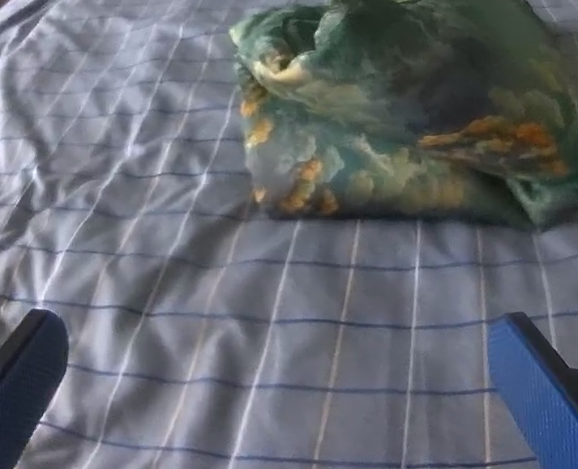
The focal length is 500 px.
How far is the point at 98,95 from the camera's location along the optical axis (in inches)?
22.22

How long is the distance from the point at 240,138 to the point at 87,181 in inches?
6.17

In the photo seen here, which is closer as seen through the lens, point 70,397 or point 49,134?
point 70,397

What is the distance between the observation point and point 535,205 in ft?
1.091

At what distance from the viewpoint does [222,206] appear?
0.418m

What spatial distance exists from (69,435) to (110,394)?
0.042 m

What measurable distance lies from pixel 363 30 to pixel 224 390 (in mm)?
238

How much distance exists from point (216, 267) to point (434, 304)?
0.529 ft

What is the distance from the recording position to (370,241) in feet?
1.212

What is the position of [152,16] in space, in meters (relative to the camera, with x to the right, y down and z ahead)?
(-0.210, -0.330, 0.694)

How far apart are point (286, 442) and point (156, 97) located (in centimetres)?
41.2

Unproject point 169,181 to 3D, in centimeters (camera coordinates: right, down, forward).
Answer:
(-10.9, -4.7, 44.9)

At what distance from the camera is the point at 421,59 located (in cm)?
27.7

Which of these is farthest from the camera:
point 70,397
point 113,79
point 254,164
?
point 113,79

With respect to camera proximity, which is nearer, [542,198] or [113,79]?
[542,198]

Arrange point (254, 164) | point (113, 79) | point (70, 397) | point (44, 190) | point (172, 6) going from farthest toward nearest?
point (172, 6), point (113, 79), point (44, 190), point (254, 164), point (70, 397)

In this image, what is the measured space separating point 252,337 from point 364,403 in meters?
0.089

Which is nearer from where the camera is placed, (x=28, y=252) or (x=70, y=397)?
(x=70, y=397)

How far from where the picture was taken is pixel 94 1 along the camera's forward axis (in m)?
0.754

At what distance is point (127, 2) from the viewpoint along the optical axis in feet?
2.405

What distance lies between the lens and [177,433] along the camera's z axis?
29.3 centimetres

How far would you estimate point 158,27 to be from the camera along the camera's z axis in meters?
0.651

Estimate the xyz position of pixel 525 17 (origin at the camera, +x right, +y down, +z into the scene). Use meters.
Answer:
(0.192, -0.168, 0.340)
